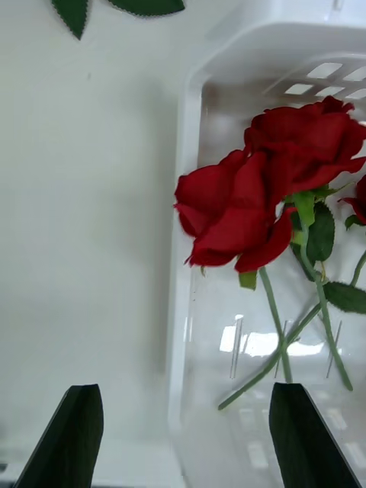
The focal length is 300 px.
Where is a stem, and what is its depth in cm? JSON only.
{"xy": [282, 345], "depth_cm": 31.5}
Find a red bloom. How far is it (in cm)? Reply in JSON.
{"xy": [238, 203], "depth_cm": 17.6}
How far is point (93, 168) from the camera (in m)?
0.27
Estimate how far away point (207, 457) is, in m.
0.28
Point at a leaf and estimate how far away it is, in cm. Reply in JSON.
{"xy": [343, 297], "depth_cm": 27.0}
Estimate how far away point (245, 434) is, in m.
0.30
